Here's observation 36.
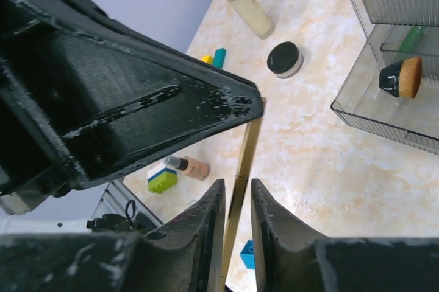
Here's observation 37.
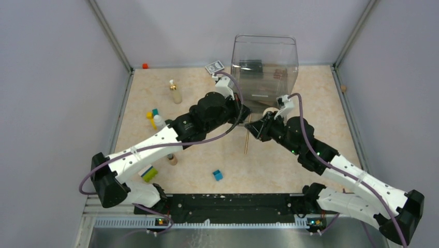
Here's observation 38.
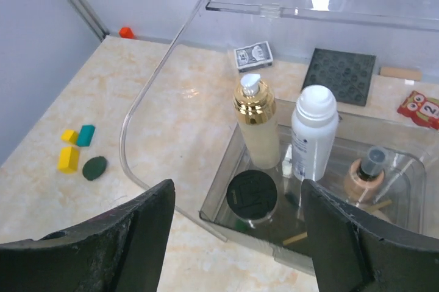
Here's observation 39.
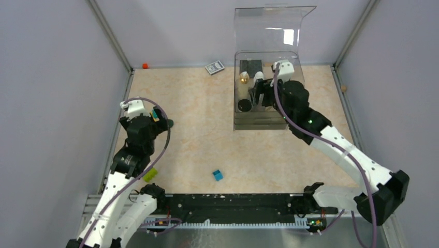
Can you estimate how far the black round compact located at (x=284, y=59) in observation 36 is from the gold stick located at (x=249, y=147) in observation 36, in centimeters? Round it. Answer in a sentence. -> My estimate is 39 cm.
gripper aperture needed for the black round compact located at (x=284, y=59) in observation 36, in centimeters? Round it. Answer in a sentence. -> I'd say 6 cm.
